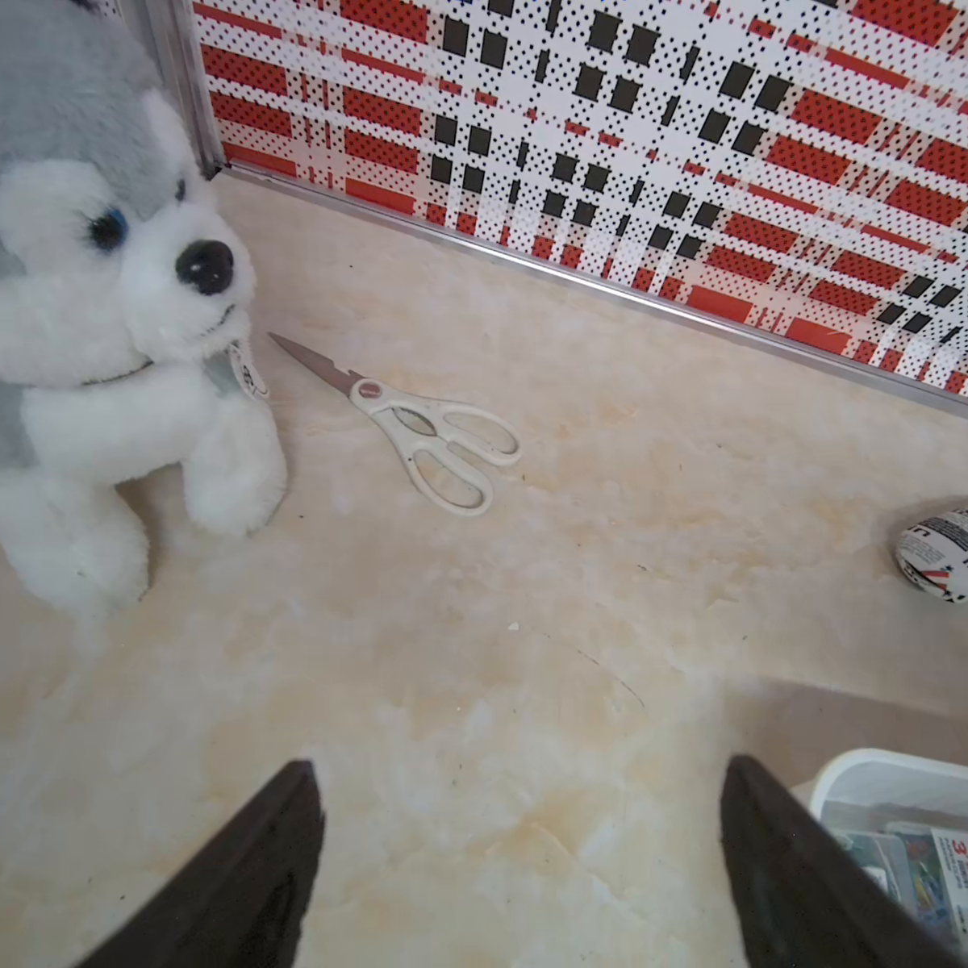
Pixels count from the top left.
Is the scissors right or left of the gripper's fingertips from this viewpoint?
=> Left.
If we drive the gripper forward 50 centimeters, do the fingertips go past the point where they'd be even with the scissors? Write 1 for yes and 0 for no.
=> 1
